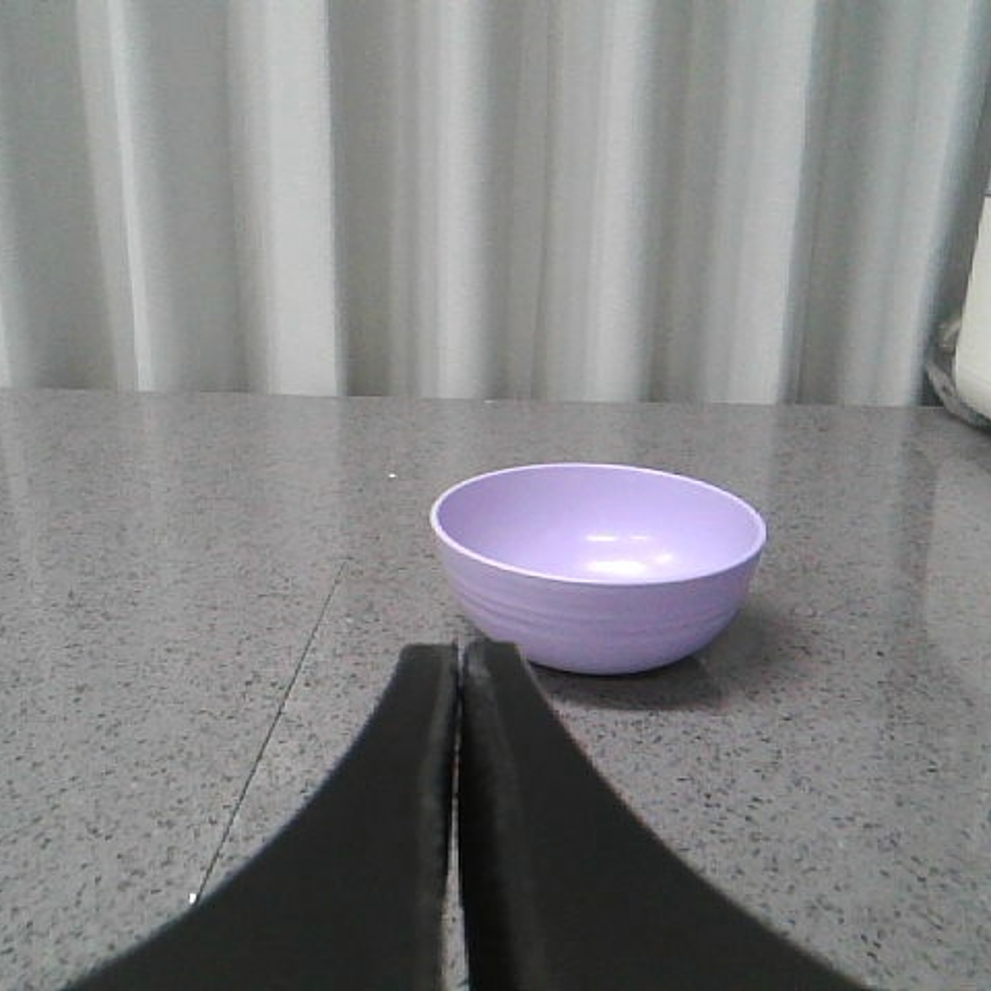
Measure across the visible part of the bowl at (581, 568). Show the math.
Actual span ≈ 11.3 cm
Opposite edges: (446, 568), (754, 568)
Span in pixels = 754 - 446 = 308 px
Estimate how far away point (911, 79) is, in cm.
76.3
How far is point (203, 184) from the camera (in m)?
0.827
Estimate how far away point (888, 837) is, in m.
0.313
